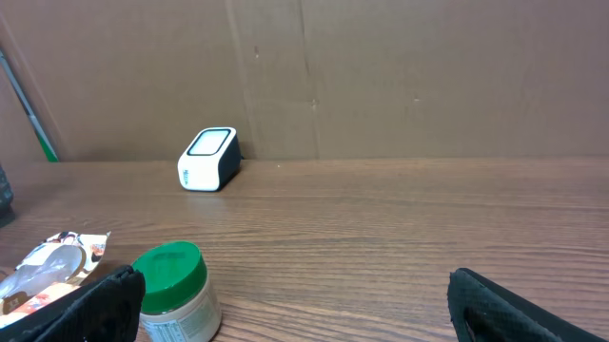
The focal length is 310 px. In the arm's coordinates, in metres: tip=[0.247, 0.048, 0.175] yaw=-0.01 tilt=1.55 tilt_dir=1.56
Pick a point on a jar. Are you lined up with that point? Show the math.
Jar: at (181, 314)
Spot straight below the gripper: below the picture
Error right in the picture ≈ -0.121 m
Error up in the picture ≈ 0.110 m
Picture right, in the arm's axes = (cos(yaw), sin(yaw)) = (cos(-0.01), sin(-0.01)) = (1.000, -0.010)
Picture up, in the arm's axes = (-sin(yaw), cos(yaw)) = (0.010, 1.000)
Move = error right × picture right + error up × picture up = -0.121 × (1.000, -0.010) + 0.110 × (0.010, 1.000) = (-0.120, 0.111) m
New position = tip + move = (0.247, 0.048) + (-0.120, 0.111) = (0.127, 0.159) m
Distance to move = √((-0.120)² + 0.111²) = 0.163 m
Lined up (within 0.02 m)? 0.163 ≥ 0.02, so no
